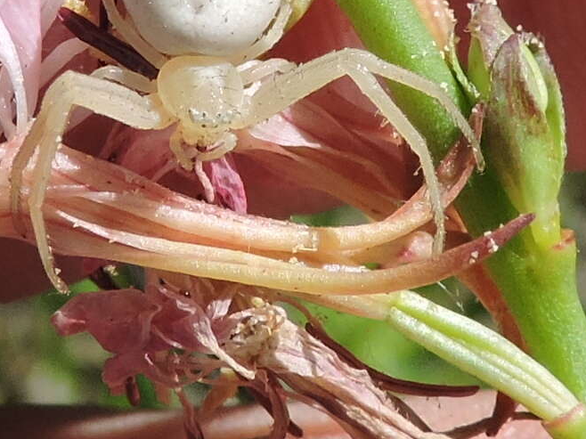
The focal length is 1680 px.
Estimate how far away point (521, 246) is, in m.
0.04
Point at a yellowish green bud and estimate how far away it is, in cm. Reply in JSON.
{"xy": [518, 115], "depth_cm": 4.4}
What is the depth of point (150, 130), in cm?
5.0
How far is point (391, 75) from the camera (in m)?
0.05
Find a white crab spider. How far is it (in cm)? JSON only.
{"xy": [204, 50], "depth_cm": 4.9}
